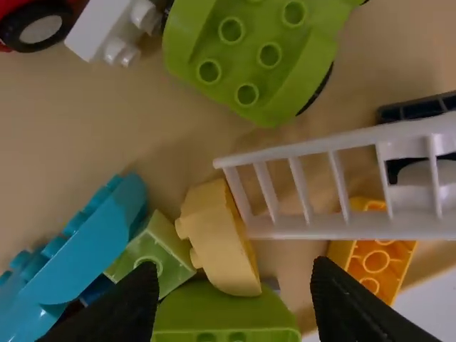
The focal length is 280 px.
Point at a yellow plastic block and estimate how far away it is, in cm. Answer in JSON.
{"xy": [209, 221], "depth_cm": 12.1}
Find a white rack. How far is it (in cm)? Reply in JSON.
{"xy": [422, 199], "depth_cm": 10.4}
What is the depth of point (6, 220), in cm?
14.7
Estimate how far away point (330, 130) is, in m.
0.140
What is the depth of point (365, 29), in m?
0.126
